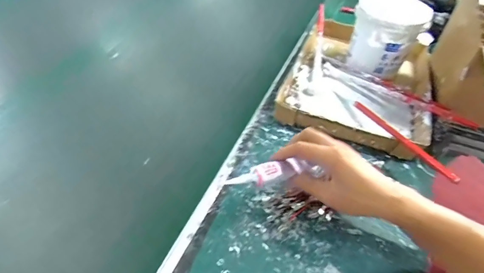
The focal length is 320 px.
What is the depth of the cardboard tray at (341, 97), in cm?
59.5
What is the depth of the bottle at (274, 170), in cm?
37.9
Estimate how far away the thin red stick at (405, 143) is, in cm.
46.1
